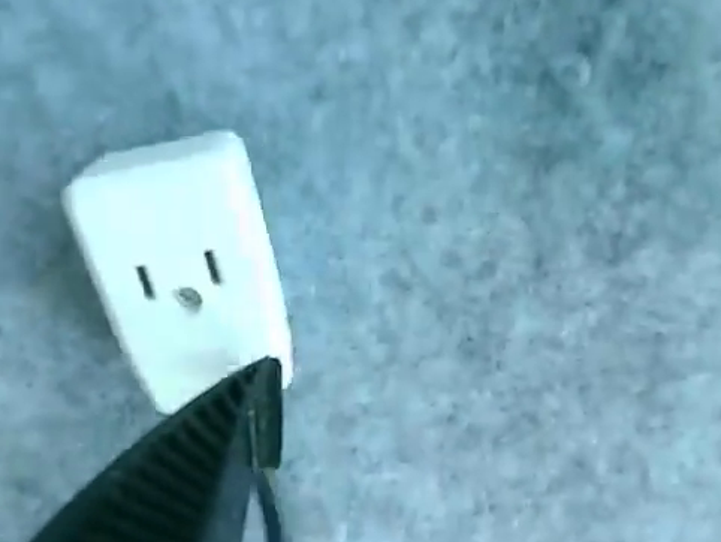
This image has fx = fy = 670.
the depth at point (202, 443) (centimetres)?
Point (202, 443) sits about 10.0 centimetres away.
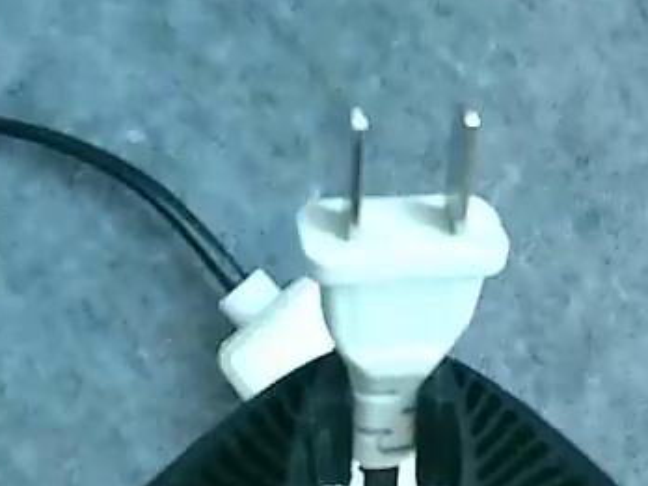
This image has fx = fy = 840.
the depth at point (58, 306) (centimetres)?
Point (58, 306) sits about 19.6 centimetres away.
